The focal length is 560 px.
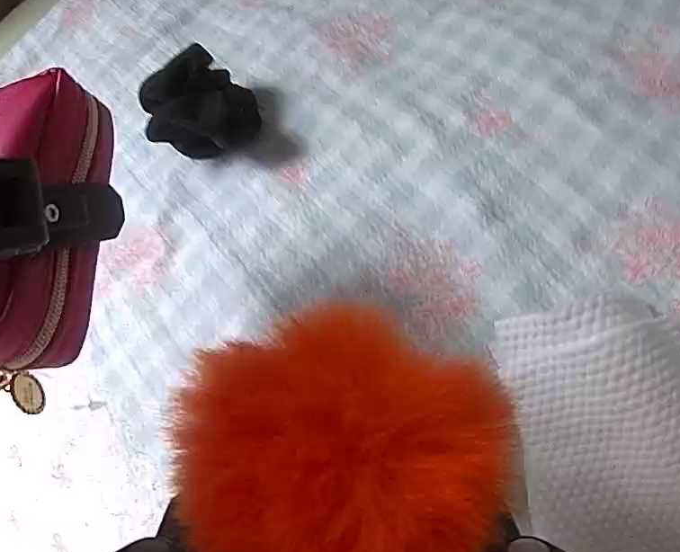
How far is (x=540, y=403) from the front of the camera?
18.2 cm

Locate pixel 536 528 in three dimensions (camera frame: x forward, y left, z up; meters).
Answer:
(0.173, -0.070, -0.089)

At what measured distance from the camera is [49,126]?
153mm

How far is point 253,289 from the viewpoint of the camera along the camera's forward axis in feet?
0.86

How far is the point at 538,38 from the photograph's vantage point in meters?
0.26

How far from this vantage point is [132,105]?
349 mm

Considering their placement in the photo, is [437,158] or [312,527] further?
[437,158]

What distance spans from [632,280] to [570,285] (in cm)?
2.7

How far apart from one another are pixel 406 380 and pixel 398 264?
15.4 centimetres

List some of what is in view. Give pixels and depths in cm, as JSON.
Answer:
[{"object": "orange plush toy", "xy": [341, 467], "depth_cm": 7.9}, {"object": "checked blanket", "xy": [512, 72], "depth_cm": 25.8}]

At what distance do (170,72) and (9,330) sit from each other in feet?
0.63

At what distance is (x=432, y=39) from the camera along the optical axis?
0.932 ft

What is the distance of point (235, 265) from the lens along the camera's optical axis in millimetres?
271

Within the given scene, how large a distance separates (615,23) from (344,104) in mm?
154

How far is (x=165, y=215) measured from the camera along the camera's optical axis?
300mm

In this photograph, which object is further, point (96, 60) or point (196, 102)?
point (96, 60)

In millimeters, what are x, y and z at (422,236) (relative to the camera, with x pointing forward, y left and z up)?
(242, -36, 17)

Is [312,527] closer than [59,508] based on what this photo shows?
Yes
